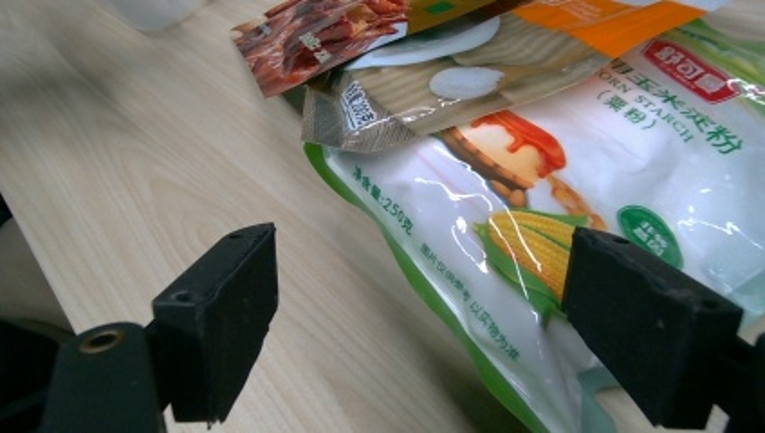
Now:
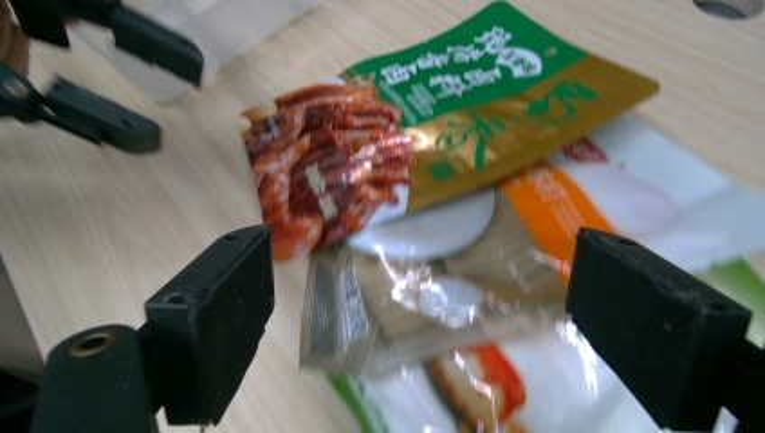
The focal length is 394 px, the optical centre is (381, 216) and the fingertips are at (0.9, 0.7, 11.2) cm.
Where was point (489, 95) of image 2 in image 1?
out of view
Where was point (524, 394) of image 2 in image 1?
[562, 154]
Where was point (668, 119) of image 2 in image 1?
out of view
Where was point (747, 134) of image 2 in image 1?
out of view
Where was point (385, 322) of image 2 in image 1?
[394, 107]
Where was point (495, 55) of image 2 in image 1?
out of view
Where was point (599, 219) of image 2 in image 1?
[618, 4]
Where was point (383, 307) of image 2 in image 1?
[390, 98]
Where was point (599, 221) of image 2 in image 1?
[618, 5]
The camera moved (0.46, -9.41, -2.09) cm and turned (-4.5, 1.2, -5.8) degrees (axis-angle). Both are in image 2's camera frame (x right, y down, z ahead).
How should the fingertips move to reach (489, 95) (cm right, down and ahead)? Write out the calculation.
Same point in image 1: out of view, so can't triangulate
Depth by eye ≈ 24.4 cm
Right of the camera = (x - centre x) × depth / focal length = (489 - 381) × 24.4 / 394 = 6.7 cm
Down from the camera = (y - centre y) × depth / focal length = (95 - 216) × 24.4 / 394 = -7.5 cm
From the fingertips = (right, down, depth) - fingertips = (6.7, -7.5, 24.4) - (0.9, 0.7, 11.2) = (5.8, -8.2, 13.2) cm
Would the fingertips close on that exact spot? no
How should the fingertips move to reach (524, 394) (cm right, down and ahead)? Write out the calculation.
Same point in image 1: (562, 154)
Lens distortion: small
With the camera's turn undone = (562, 154) rotated by (4.5, -1.2, 5.8) degrees = (561, 141)
Shift in y = 141 - 394 = -253 px
Pixels from centre = 141 - 216 = -75 px
Depth = (focal length × move down - pixels from centre × move ahead) / shift = (394 × (-9.41) - (-75) × (-2.09)) / (-253) = (-3707.54 - 156.75) / (-253) = -3864.29 / (-253) = 15.3 cm
Right of the camera = (x - centre x) × depth / focal length = (524 - 381) × 15.3 / 394 = 5.6 cm
Down from the camera = (y - centre y) × depth / focal length = (394 - 216) × 15.3 / 394 = 6.9 cm
From the fingertips = (right, down, depth) - fingertips = (5.6, 6.9, 15.3) - (0.9, 0.7, 11.2) = (4.7, 6.2, 4.1) cm
Would the fingertips close on that exact spot? no
